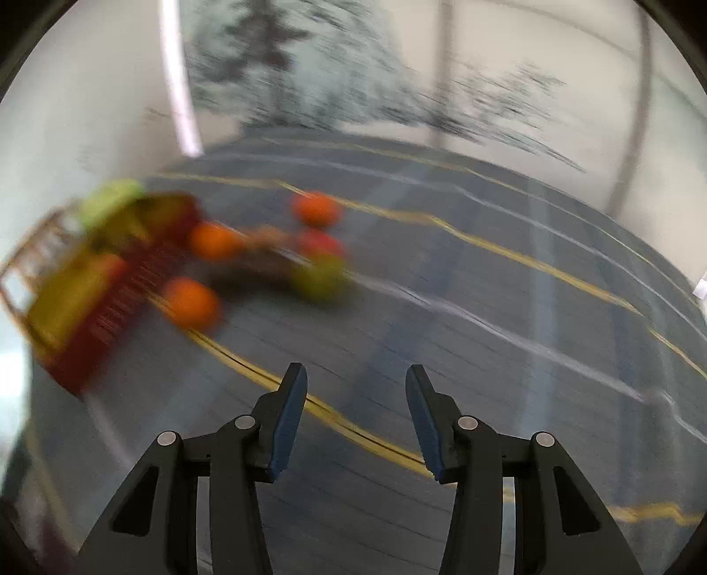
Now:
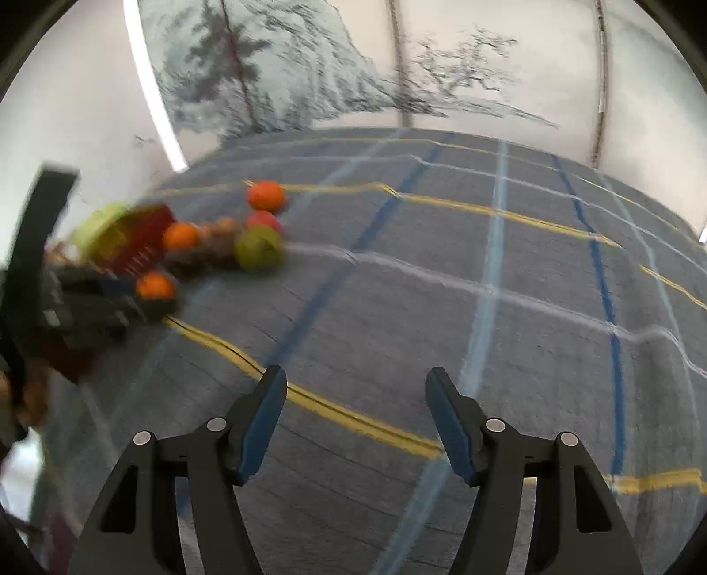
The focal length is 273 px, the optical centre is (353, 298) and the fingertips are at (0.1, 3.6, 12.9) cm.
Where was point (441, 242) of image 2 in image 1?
[500, 295]
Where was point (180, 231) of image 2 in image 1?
[216, 235]
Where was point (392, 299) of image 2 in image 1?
[460, 351]
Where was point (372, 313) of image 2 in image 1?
[442, 364]
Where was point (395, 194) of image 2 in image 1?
[451, 232]
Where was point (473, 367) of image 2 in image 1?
[524, 419]
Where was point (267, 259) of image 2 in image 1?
[330, 290]
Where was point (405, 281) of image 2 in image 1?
[474, 335]
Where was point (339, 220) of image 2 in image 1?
[400, 254]
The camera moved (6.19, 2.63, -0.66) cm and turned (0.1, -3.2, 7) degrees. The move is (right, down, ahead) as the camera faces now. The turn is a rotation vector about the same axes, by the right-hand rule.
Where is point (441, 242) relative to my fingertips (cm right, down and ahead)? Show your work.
Same point in image 1: (500, 295)
Lens distortion: too large to triangulate
Depth: about 20.7 cm
Right of the camera: about 7.1 cm
Down from the camera: about -4.5 cm
From the fingertips = (right, down, depth) - fingertips = (7.1, -4.5, 20.7) - (0.1, 3.6, 12.9) = (7.0, -8.1, 7.8) cm
Would closing now pinch that exact spot? no
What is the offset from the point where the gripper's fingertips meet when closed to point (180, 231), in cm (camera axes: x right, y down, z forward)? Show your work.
Same point in image 1: (216, 235)
Lens distortion: too large to triangulate
Depth: about 23.4 cm
Right of the camera: about -17.9 cm
Down from the camera: about -6.9 cm
From the fingertips = (right, down, depth) - fingertips = (-17.9, -6.9, 23.4) - (0.1, 3.6, 12.9) = (-18.0, -10.5, 10.5) cm
Would closing now pinch that exact spot? no
